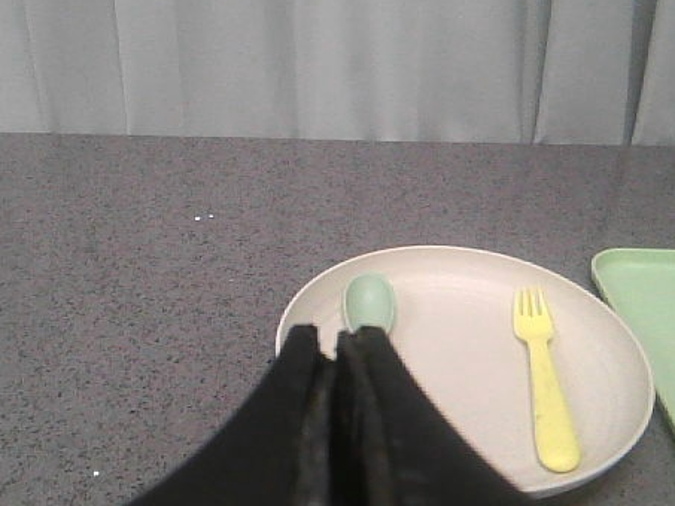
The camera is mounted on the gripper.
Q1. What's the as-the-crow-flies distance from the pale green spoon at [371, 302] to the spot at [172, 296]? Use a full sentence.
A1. The distance of the pale green spoon at [371, 302] from the spot at [172, 296] is about 151 millimetres.

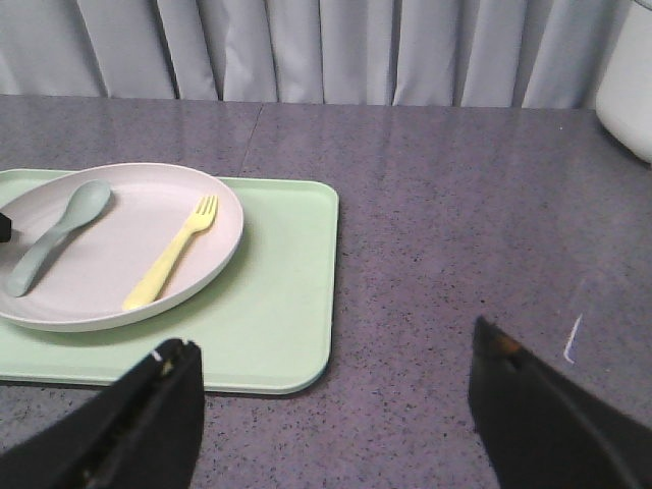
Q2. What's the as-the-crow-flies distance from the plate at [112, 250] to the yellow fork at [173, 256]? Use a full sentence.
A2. The distance of the plate at [112, 250] from the yellow fork at [173, 256] is about 65 millimetres.

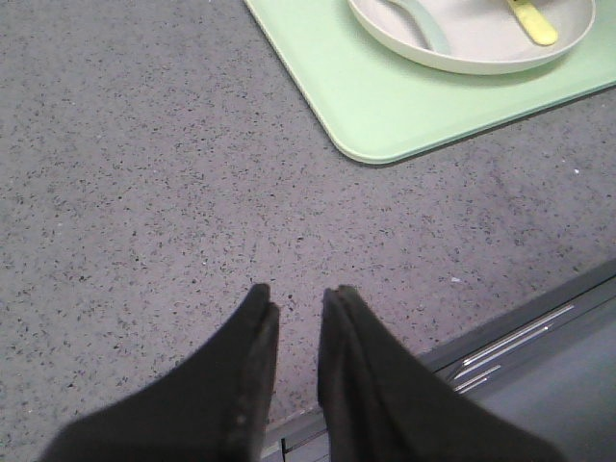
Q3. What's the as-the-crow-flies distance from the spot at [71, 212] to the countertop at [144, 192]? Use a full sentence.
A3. The distance of the spot at [71, 212] from the countertop at [144, 192] is about 48 millimetres.

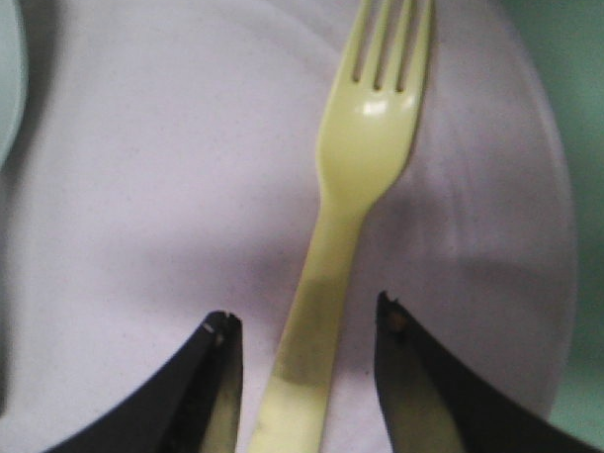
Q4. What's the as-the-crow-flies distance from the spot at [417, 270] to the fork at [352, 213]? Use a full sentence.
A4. The distance of the spot at [417, 270] from the fork at [352, 213] is about 27 millimetres.

